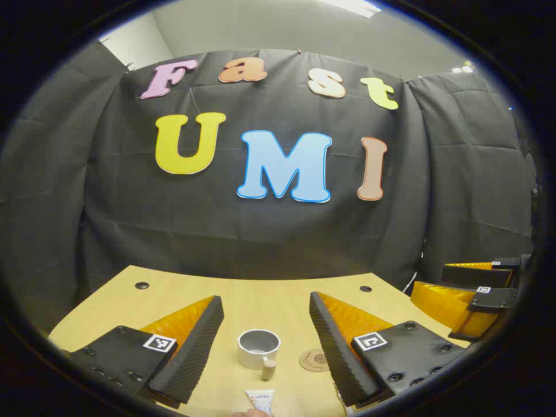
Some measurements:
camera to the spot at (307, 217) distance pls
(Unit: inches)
28.0 inches
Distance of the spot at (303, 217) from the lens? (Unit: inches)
27.9 inches
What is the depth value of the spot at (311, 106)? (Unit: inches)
25.5 inches
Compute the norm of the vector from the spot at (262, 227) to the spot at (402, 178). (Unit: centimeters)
63.9 centimeters
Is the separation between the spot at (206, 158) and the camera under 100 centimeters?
Yes
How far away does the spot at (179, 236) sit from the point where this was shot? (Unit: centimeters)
66.7 centimeters
